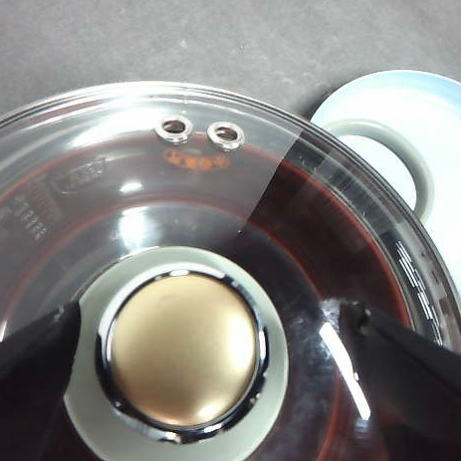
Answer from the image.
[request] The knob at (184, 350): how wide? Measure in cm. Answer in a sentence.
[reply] Measured across, the knob at (184, 350) comes to 3.9cm.
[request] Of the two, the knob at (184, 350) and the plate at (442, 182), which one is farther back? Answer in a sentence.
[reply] From the camera's viewpoint, the farther of the knob at (184, 350) and the plate at (442, 182) is the plate.
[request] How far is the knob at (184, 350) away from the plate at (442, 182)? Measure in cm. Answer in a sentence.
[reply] A string stretched from the knob at (184, 350) to the plate at (442, 182) would measure 32.1cm.
